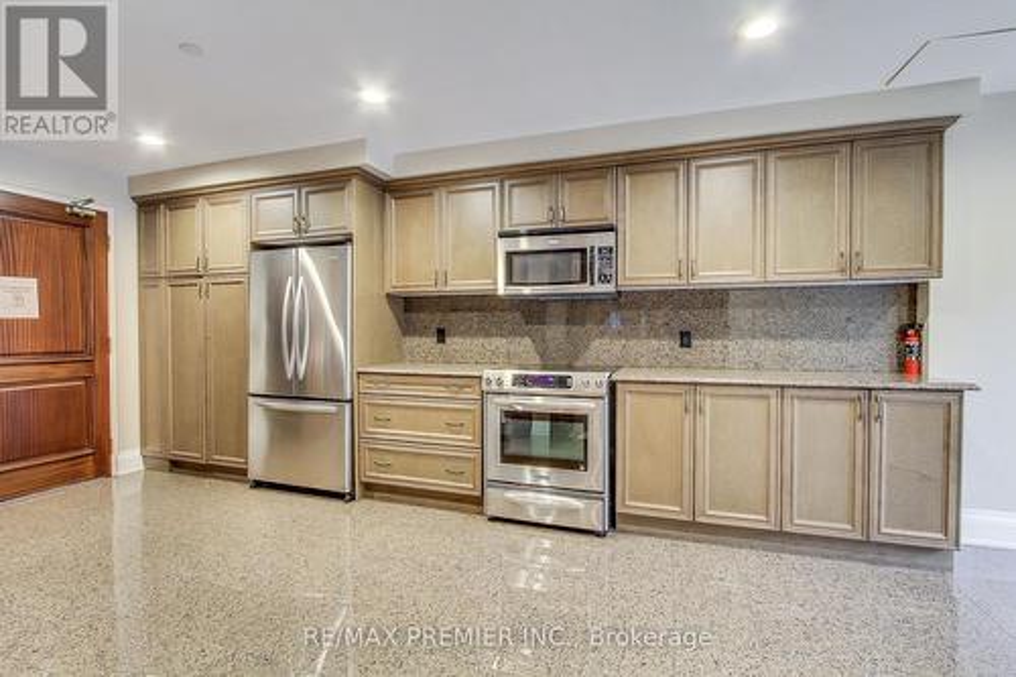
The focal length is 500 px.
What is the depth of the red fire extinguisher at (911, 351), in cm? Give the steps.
Opposite edges: (911, 324), (911, 379)
Actual size ≈ 32.6 cm
Apparent size = 379 - 324 = 55 px
Distance from the camera = focal length × actual size / apparent size = 500 × 32.6 / 55 = 296.4 cm
